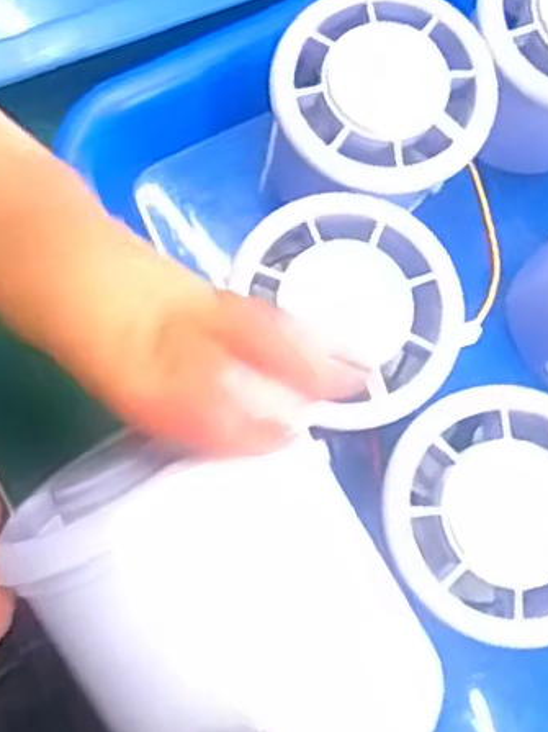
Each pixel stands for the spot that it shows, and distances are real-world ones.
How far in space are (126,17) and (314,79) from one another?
0.063m

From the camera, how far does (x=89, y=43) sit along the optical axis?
0.257m

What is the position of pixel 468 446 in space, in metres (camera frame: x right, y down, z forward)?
(0.044, 0.018, 0.226)

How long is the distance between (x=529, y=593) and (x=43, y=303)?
0.480ft

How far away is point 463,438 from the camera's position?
22.7cm

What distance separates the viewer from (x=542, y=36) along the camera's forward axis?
9.46 inches

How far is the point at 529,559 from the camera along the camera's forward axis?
223 millimetres

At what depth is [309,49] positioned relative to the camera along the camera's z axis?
0.235 metres

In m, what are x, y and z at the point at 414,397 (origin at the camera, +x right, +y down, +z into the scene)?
(0.033, 0.007, 0.227)

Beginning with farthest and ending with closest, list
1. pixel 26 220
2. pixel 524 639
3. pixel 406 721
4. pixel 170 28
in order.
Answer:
pixel 170 28 → pixel 524 639 → pixel 406 721 → pixel 26 220

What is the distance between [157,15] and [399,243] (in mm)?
98

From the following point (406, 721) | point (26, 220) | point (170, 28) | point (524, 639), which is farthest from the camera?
point (170, 28)

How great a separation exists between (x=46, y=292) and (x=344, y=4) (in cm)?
15.2

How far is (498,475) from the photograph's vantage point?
22.5cm

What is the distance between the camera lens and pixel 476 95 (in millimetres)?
238

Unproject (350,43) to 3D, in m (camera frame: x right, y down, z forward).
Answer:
(0.020, -0.083, 0.235)

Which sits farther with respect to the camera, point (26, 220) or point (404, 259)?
point (404, 259)

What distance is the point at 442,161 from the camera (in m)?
0.235

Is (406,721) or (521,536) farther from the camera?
(521,536)

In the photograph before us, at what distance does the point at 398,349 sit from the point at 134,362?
0.378ft

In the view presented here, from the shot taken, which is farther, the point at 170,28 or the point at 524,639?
the point at 170,28

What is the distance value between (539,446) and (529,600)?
0.034 metres

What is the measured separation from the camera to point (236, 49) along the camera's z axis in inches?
10.46
